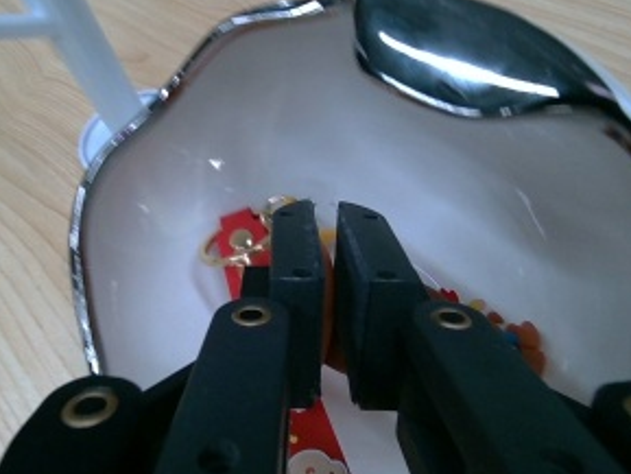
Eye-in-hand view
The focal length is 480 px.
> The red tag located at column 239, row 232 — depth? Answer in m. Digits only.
0.143
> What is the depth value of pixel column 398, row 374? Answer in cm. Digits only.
8.2
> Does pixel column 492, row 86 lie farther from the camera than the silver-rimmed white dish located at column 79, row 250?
Nope
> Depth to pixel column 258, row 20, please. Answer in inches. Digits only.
4.3
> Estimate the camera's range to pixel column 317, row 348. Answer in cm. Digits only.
8.3
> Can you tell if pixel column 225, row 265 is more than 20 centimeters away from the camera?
Nope
